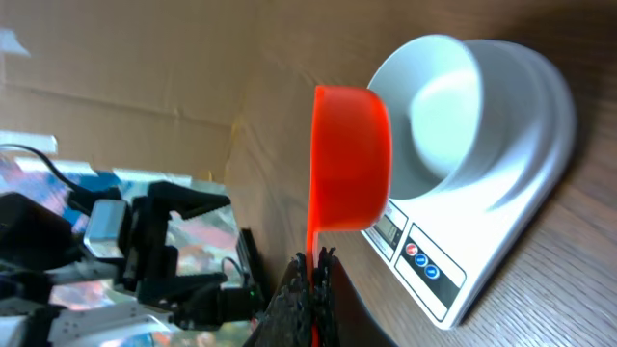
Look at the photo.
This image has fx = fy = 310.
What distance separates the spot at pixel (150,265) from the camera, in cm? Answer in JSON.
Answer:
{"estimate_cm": 32.6}
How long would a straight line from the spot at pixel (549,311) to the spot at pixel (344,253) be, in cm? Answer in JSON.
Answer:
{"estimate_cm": 23.6}
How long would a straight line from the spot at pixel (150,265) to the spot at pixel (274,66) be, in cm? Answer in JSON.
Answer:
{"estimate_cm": 55.8}
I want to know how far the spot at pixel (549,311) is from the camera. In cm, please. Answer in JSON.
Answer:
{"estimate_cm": 20.4}
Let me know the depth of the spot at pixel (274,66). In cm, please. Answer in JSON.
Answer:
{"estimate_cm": 75.0}
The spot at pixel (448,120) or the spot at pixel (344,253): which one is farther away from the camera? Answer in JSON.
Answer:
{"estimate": "spot at pixel (344,253)"}
